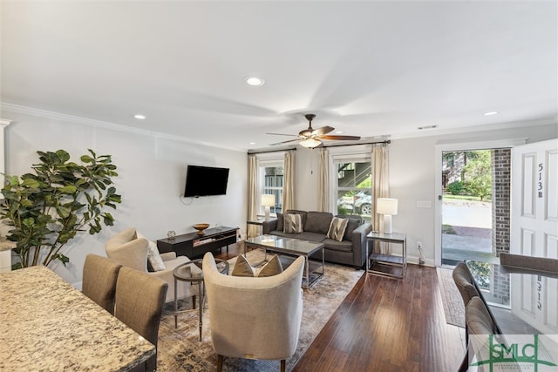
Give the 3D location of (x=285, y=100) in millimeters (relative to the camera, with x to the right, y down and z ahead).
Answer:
(75, -984, 2621)

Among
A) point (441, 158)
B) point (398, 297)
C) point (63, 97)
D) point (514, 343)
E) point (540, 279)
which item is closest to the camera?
point (514, 343)

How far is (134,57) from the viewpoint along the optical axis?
1.77m

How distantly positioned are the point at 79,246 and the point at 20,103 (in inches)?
78.2

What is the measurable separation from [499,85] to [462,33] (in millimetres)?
1248

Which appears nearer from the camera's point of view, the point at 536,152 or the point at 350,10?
the point at 350,10

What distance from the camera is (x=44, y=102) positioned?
2.68 metres

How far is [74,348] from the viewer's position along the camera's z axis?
779 mm

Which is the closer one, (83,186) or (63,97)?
(63,97)

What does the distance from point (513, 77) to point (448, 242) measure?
15.4ft

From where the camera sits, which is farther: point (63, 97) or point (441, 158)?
point (441, 158)

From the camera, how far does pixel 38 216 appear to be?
2727mm

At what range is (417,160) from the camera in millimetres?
4371

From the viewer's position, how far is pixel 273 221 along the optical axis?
5.21m

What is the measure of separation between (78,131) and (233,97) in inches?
101

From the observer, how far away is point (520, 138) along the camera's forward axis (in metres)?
3.60

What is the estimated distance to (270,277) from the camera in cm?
157

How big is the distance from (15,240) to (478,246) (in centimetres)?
806

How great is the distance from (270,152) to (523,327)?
5.39m

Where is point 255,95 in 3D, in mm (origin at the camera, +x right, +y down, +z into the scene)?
(-252, -990, 2484)

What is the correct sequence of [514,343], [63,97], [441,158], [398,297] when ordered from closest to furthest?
[514,343]
[63,97]
[398,297]
[441,158]

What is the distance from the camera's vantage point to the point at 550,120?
3393 millimetres

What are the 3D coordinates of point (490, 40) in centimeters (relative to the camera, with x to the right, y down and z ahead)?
(144, -99, 155)
